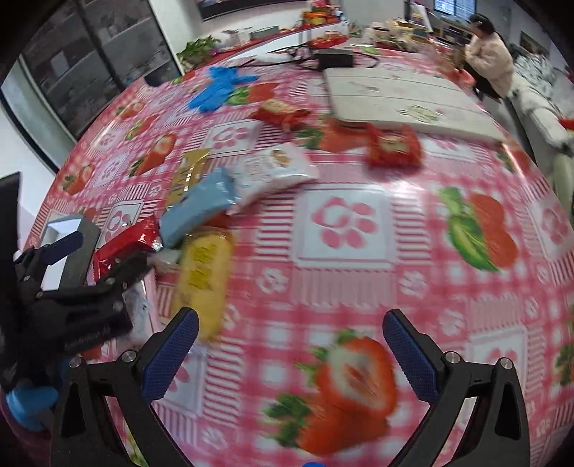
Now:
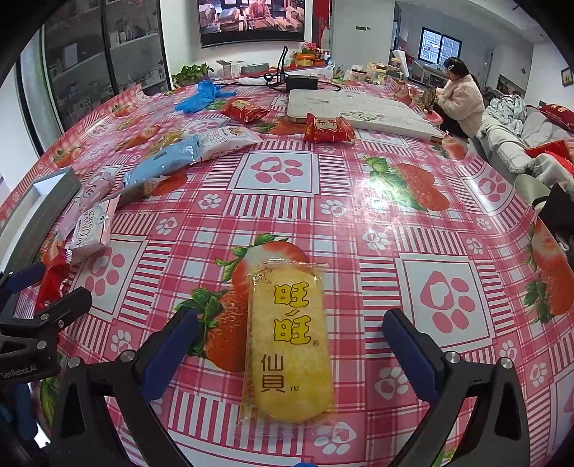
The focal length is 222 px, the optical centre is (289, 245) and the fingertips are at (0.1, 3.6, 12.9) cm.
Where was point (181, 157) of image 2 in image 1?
[217, 203]
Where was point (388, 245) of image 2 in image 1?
[461, 327]
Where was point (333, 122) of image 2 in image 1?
[405, 141]
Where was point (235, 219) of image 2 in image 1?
[308, 309]
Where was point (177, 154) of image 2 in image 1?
[210, 197]
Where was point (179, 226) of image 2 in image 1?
[242, 318]
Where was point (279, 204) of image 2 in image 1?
[356, 284]
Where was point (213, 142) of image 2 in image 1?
[256, 180]
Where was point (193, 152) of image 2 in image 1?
[228, 191]
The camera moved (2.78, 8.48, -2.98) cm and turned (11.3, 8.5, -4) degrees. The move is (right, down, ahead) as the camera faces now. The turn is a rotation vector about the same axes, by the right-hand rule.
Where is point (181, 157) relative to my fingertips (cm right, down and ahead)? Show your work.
Same point in image 1: (217, 203)
Lens distortion: too large to triangulate
Depth ≈ 18.4 cm
Right of the camera ≈ -10.4 cm
Down from the camera ≈ -8.5 cm
From the fingertips = (right, down, depth) - fingertips = (-10.4, -8.5, 18.4) - (0.1, 3.6, 12.9) = (-10.5, -12.1, 5.5) cm
Between the fingers? no
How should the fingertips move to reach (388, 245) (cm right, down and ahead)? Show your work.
Same point in image 1: (461, 327)
Lens distortion: too large to triangulate
Depth ≈ 14.0 cm
Right of the camera ≈ 6.7 cm
Down from the camera ≈ 0.0 cm
From the fingertips = (right, down, depth) - fingertips = (6.7, 0.0, 14.0) - (0.1, 3.6, 12.9) = (6.6, -3.6, 1.1) cm
Between the fingers? no
